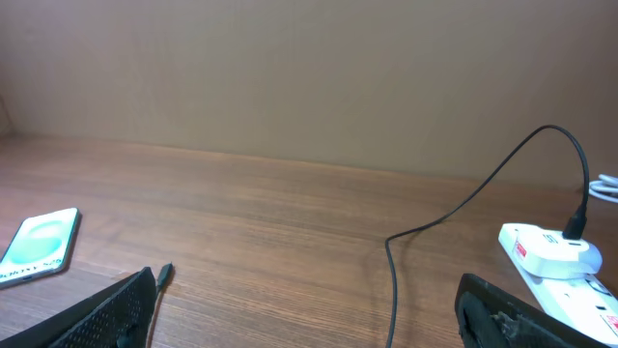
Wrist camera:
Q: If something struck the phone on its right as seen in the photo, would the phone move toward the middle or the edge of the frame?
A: The edge.
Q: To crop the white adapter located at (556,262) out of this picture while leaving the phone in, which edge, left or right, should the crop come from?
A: Right.
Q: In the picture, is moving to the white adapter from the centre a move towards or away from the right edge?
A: Towards.
